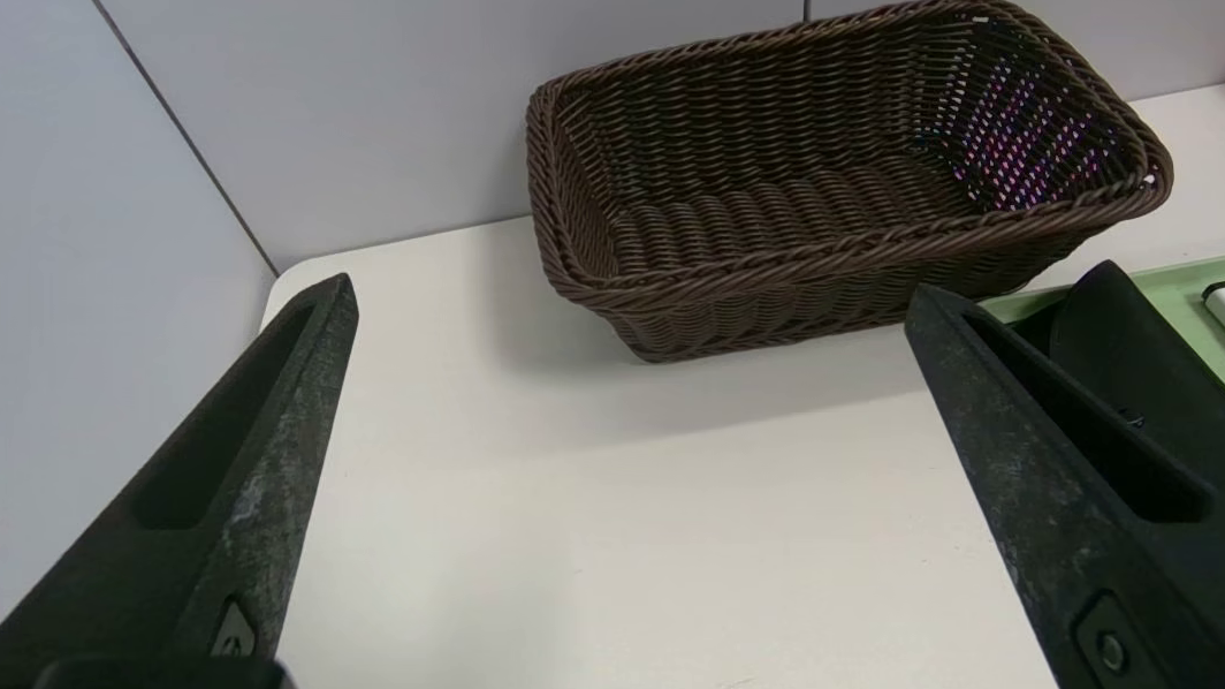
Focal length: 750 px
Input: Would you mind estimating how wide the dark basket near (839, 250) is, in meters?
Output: About 0.19 meters across.
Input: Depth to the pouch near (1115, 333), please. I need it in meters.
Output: Looks like 0.35 meters.
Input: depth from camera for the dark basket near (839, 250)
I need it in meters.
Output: Maybe 0.34 meters.
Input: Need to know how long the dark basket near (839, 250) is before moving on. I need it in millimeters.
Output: About 299 millimeters, I think.
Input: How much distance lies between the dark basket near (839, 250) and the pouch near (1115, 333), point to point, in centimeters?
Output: Somewhere around 14 centimeters.
